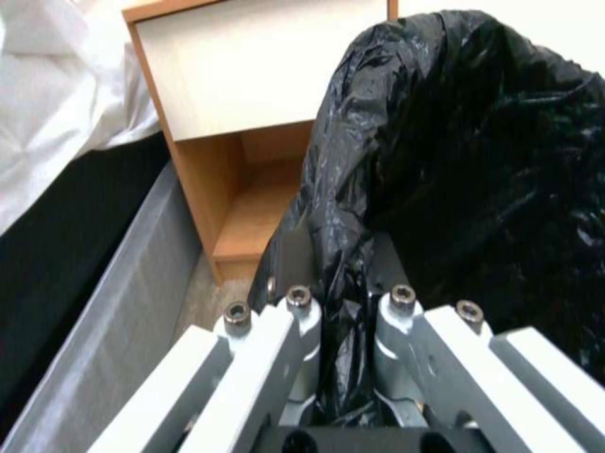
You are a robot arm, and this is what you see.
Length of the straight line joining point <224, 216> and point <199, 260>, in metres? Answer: About 0.102 m
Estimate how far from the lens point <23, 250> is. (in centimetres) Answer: About 36.1 cm
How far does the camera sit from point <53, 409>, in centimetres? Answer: About 35.8 cm
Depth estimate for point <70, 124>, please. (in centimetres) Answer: About 36.7 cm
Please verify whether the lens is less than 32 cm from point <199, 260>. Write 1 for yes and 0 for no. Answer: 0
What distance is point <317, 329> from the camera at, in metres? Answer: About 0.091 m
